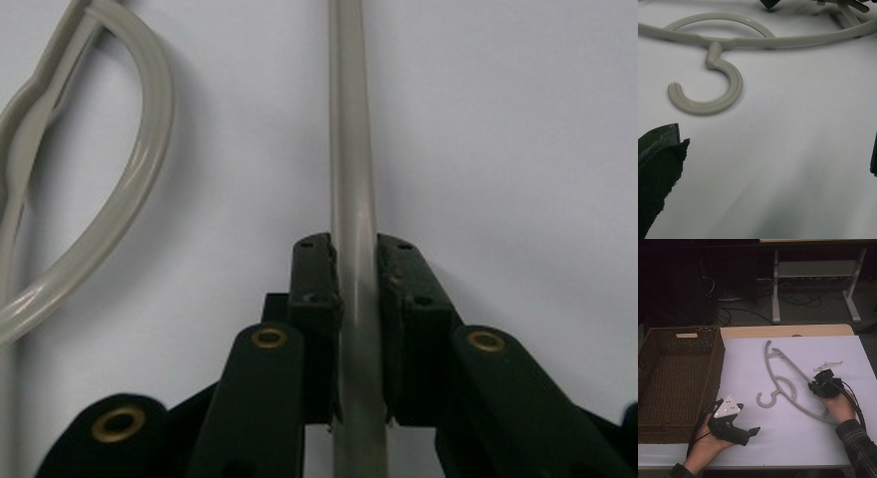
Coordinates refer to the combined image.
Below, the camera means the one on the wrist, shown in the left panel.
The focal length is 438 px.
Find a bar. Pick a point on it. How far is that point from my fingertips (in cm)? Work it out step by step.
Where the fingertips would meet: at (342, 261), depth ~ 11.2 cm
Bar: at (349, 117), depth ~ 13.2 cm
Forward = object depth - fingertip depth = 13.2 - 11.2 = 2.0 cm
Right of the fingertips ~ 0.4 cm
Down from the fingertips ~ -4.3 cm
Total distance = sqrt(forward**2 + right**2 + down**2) = sqrt(2.0**2 + 0.4**2 + (-4.3)**2) = 4.8 cm
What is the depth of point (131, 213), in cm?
11.2
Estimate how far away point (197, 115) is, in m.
0.146
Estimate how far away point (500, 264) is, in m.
0.134
